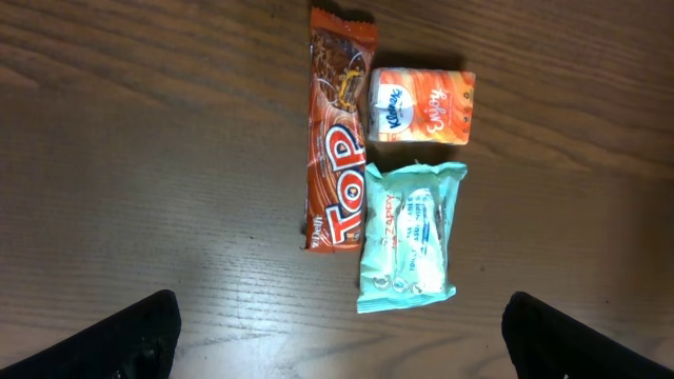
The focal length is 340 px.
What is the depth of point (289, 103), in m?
0.251
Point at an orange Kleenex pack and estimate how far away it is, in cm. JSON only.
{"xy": [419, 98], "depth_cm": 24.2}
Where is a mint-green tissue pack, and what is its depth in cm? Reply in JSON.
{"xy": [413, 193], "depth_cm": 25.5}
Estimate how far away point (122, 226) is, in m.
0.250
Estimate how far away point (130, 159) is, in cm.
24.0
